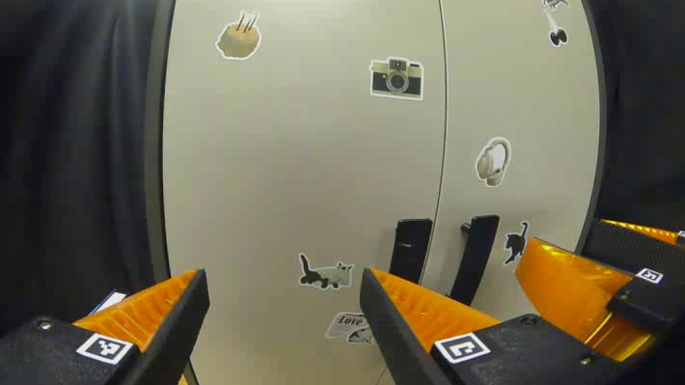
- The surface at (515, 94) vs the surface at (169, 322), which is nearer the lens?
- the surface at (169, 322)
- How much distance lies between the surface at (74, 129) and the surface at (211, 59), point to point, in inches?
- 26.8 inches
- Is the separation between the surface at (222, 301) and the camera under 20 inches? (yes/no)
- yes
